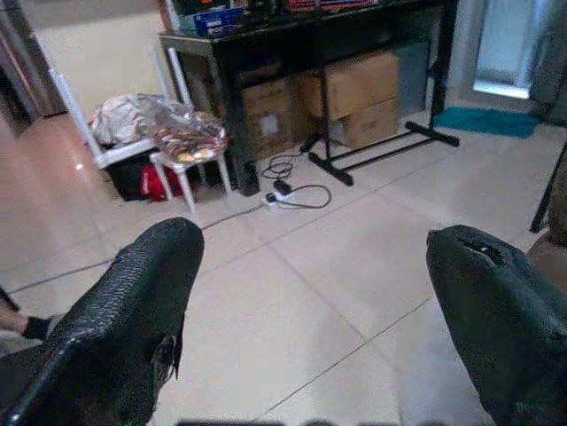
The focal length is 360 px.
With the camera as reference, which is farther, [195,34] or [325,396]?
[195,34]

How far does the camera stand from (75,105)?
1490 millimetres

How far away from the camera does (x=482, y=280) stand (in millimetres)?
75

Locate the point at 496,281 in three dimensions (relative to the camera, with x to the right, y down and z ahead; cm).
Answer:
(4.1, 1.3, 7.1)

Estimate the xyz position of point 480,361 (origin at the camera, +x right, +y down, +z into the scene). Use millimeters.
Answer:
(42, 32, 78)

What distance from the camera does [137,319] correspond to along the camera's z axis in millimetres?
64

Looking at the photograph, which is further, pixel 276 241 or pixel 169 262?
pixel 276 241

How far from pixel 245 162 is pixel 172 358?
5.072 feet

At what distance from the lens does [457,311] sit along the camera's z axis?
8.5 centimetres

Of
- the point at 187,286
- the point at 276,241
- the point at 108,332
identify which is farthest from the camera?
the point at 276,241

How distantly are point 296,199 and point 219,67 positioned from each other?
0.614 meters

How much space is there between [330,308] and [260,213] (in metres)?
0.583

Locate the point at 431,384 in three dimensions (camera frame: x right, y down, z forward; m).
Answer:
(0.255, 0.305, 0.641)

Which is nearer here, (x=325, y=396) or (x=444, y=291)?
(x=444, y=291)

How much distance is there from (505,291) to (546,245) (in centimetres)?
78.5

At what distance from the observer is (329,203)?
1.521 meters

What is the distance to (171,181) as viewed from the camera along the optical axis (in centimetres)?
168.0

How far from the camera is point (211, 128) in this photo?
1.461 m

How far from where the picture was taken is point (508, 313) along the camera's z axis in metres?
0.067

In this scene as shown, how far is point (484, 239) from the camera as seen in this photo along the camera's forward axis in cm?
8.2

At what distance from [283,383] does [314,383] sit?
0.077m

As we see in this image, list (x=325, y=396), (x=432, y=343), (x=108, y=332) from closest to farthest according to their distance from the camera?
1. (x=108, y=332)
2. (x=432, y=343)
3. (x=325, y=396)

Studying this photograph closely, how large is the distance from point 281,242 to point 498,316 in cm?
129.1
